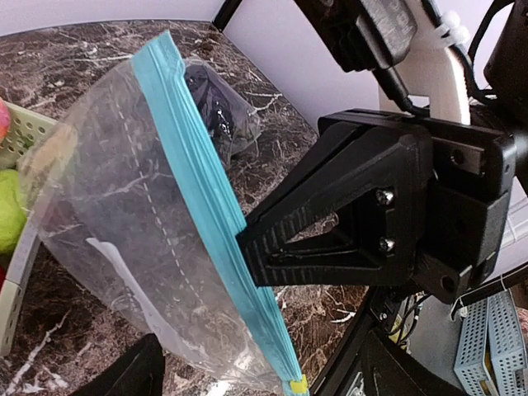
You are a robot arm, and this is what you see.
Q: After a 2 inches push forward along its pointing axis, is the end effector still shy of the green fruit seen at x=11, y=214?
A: yes
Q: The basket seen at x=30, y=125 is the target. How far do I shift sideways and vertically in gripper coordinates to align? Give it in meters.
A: left 0.21 meters, up 0.07 meters
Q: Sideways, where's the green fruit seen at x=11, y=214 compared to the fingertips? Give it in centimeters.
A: left 18 centimeters
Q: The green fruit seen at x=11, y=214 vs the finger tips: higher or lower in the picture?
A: higher
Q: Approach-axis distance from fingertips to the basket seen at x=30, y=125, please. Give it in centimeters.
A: 15 centimeters
